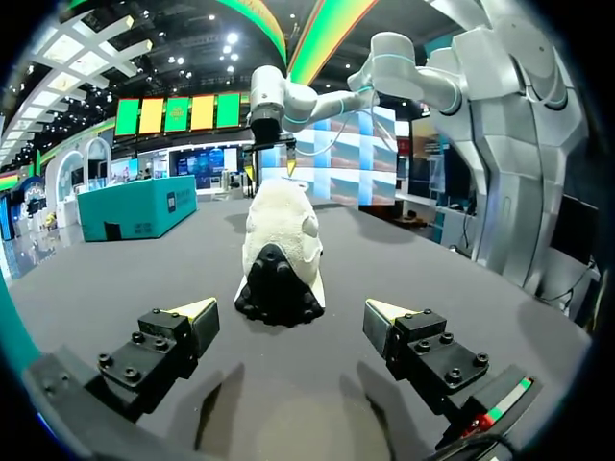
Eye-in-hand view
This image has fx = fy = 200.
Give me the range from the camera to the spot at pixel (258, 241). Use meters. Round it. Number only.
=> 0.16
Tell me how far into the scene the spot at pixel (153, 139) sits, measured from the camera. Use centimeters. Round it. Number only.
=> 467
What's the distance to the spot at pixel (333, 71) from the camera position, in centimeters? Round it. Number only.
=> 447
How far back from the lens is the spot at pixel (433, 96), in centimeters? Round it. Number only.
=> 39
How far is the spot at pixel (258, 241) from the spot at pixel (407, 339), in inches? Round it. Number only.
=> 5
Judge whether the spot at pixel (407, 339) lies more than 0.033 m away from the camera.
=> yes
